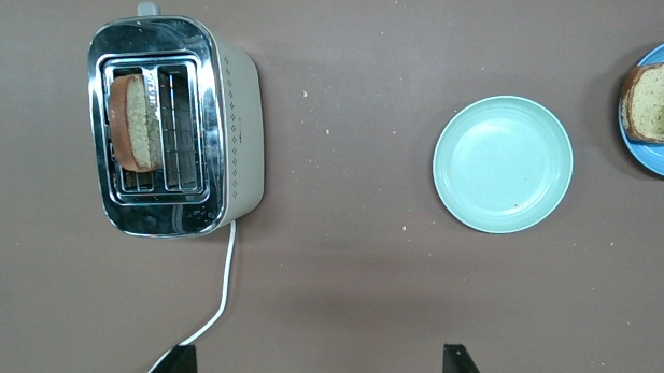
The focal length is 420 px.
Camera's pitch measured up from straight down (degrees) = 8
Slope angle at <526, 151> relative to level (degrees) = 3
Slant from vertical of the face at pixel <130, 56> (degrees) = 88
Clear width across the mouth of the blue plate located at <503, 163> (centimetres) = 18.2
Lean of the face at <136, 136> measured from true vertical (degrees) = 11
